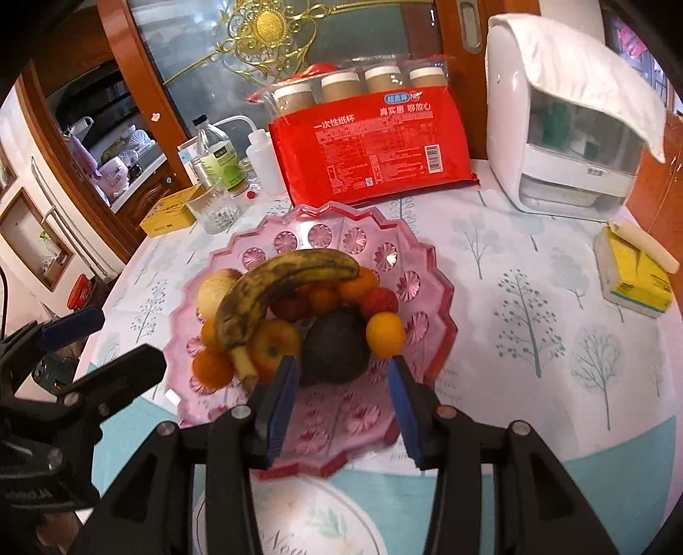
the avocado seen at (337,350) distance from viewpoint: 0.201 m
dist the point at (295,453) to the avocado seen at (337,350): 0.086 m
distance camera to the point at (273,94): 0.287 m
